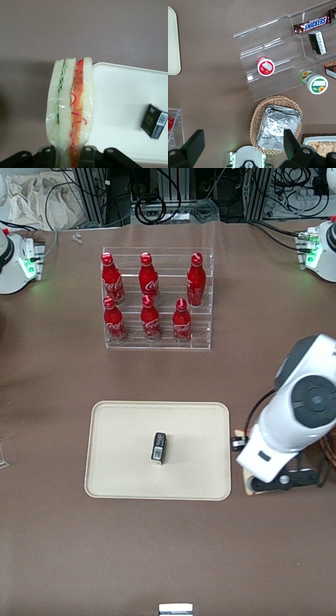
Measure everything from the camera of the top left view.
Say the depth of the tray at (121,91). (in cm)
35.2
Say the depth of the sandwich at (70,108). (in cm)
13.0
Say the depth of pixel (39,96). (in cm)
34.5
